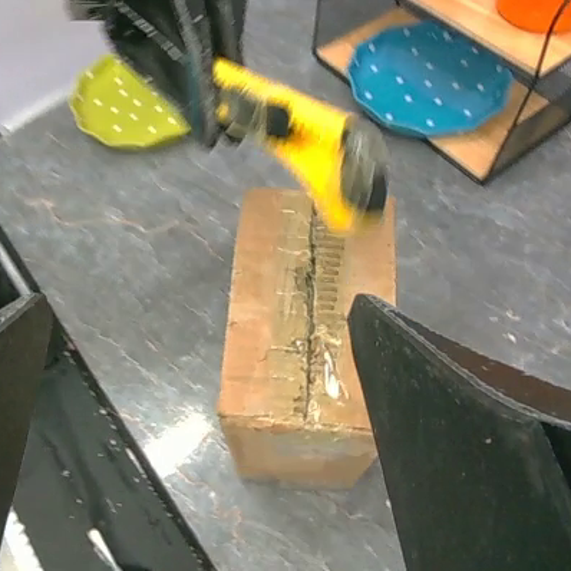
Operator: What lateral offset do the fingertips have to make up to be aligned with the box seen at [296, 426]?
Robot: 54 millimeters right, approximately.
Operator: Would moving the gripper 80 millimeters in its pointing direction leave it still before the box seen at [296, 426]? Return a boolean.
Robot: False
